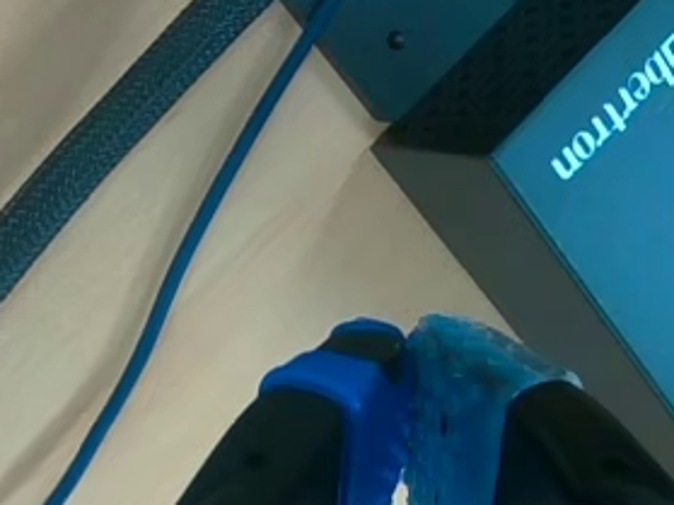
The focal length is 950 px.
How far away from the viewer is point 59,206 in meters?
0.263

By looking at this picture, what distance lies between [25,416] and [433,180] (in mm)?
148

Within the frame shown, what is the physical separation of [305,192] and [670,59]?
120 mm

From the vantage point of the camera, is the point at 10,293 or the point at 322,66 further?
the point at 322,66

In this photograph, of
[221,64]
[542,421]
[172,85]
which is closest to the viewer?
[542,421]

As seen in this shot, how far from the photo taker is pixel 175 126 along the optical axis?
0.300 metres

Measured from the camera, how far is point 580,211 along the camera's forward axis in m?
0.272

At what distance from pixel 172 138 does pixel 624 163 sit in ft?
0.447

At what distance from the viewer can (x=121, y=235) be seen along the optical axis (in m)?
0.298

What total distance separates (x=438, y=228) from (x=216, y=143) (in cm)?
8.3

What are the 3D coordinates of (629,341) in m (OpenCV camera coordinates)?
(0.088, 0.027, 0.285)

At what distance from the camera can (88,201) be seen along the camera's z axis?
29.2 centimetres

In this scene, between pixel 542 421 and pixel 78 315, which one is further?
pixel 78 315

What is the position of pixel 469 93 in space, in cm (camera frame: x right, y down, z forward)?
(4.1, -4.9, 30.2)

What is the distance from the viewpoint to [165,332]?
308 mm

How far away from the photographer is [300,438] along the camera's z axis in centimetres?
9.6

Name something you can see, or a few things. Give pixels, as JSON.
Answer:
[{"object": "braided cable", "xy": [22, 259]}]

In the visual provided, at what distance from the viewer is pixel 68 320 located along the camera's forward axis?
0.295 m
